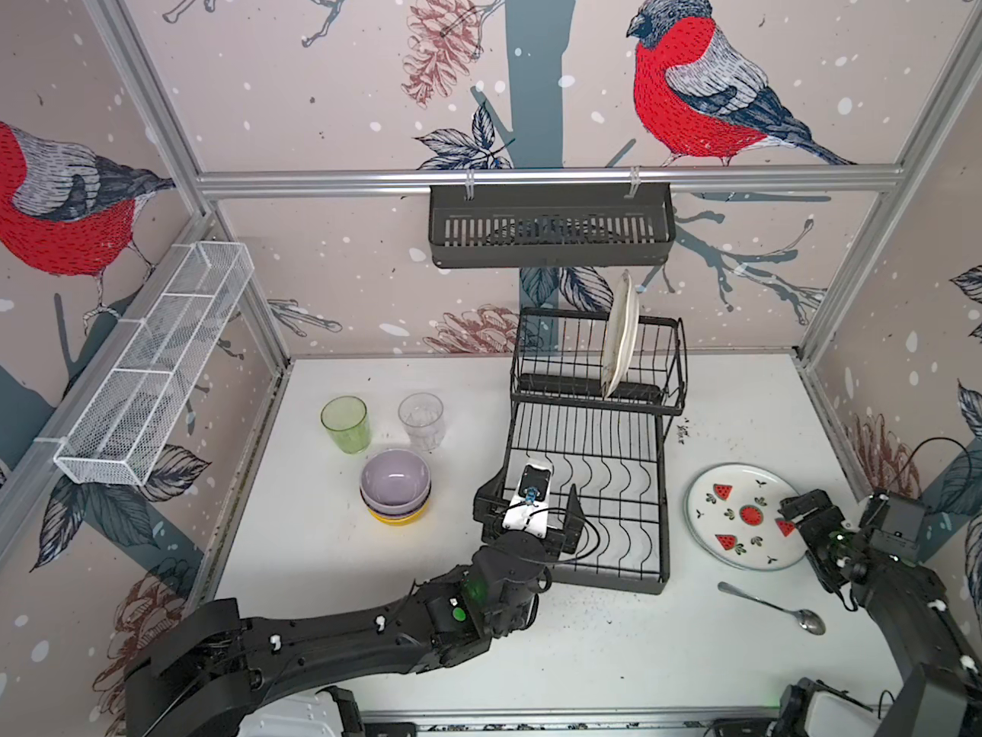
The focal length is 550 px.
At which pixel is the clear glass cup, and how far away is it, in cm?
(421, 413), 108.5 cm
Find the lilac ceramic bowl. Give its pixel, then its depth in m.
(397, 482), 0.952 m
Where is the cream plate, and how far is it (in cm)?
(621, 343), 76.6 cm
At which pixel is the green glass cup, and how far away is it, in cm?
(345, 418), 102.7 cm
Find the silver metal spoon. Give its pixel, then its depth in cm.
(811, 620), 86.7 cm
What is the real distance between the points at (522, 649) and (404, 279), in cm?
72.5
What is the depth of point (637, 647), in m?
0.843
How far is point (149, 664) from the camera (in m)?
0.451
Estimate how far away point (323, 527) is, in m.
0.974
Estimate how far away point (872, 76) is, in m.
0.855
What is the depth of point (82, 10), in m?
0.729
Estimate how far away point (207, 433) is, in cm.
101.7
